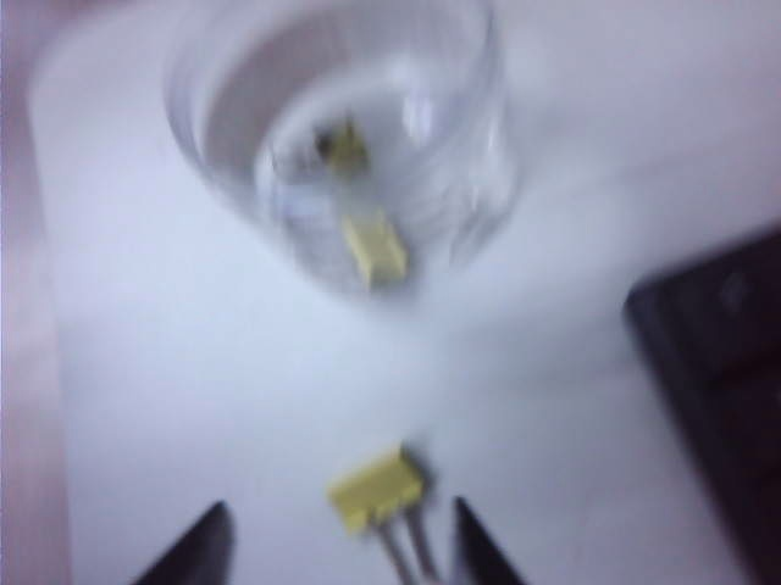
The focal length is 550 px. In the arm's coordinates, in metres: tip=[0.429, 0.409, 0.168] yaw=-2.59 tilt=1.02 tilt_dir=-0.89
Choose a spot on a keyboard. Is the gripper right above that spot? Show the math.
Keyboard: at (705, 317)
Where the gripper would land: (419, 529)
Offset right in the picture ≈ 0.080 m
Offset up in the picture ≈ 0.052 m
Picture right, in the arm's axes = (cos(yaw), sin(yaw)) = (cos(-2.59), sin(-2.59)) = (-0.852, -0.524)
Picture up, in the arm's axes = (-sin(yaw), cos(yaw)) = (0.524, -0.852)
Move = offset right × picture right + offset up × picture up = 0.080 × (-0.852, -0.524) + 0.052 × (0.524, -0.852) = (-0.041, -0.086) m
Target = tip + move = (0.429, 0.409) + (-0.041, -0.086) = (0.388, 0.323) m
Distance to move = √((-0.041)² + (-0.086)²) = 0.095 m
Lined up (within 0.02 m)? 0.095 ≥ 0.02, so no
